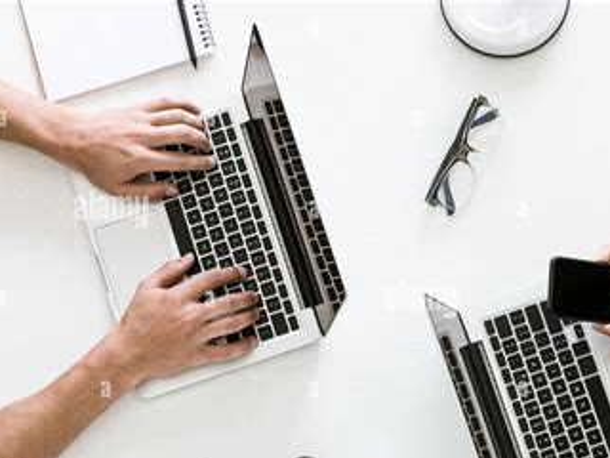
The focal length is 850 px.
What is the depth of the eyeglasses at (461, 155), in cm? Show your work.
Edge pixels: (485, 96), (435, 207)
Actual span ~ 20.8 cm
Span in pixels = sqrt((485 - 435)**2 + (207 - 96)**2) = 122 px
Distance from the camera = focal length * actual span / span in pixels = 850 * 20.8 / 122 = 144.9 cm
